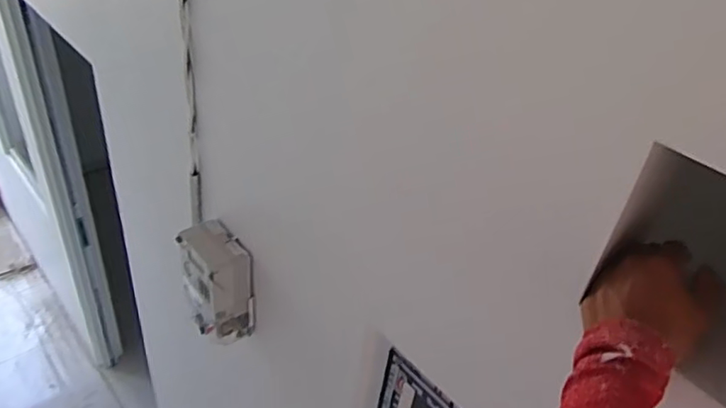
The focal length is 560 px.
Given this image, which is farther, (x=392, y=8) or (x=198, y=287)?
(x=198, y=287)

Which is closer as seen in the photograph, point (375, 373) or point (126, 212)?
point (375, 373)

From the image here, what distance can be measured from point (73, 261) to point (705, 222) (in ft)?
8.09

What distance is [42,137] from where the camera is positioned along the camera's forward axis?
2.20m

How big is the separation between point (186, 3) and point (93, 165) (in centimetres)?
185.2

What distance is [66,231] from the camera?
93.01 inches

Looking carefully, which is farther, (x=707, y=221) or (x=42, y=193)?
(x=42, y=193)

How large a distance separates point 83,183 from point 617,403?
2489mm

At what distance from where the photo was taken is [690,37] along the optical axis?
64.8 centimetres

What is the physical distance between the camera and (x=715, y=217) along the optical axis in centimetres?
62.9

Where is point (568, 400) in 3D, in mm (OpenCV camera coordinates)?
(154, 147, 423)

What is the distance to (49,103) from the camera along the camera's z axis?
2158mm

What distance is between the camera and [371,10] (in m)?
0.92

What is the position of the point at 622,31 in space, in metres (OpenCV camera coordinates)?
(0.319, -0.212, 0.694)

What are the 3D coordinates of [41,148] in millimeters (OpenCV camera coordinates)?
(-1256, -217, 2207)

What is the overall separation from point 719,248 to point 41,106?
230.4 cm

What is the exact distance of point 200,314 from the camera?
113.6cm

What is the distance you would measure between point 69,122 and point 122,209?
33.60 inches

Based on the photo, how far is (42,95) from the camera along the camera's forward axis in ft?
7.15

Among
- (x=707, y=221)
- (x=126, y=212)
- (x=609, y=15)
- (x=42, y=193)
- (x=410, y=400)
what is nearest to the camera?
(x=707, y=221)

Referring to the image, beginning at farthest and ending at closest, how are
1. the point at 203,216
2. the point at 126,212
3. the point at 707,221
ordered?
1. the point at 126,212
2. the point at 203,216
3. the point at 707,221

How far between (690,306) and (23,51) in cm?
230.3

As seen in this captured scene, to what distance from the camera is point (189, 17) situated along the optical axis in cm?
91.6
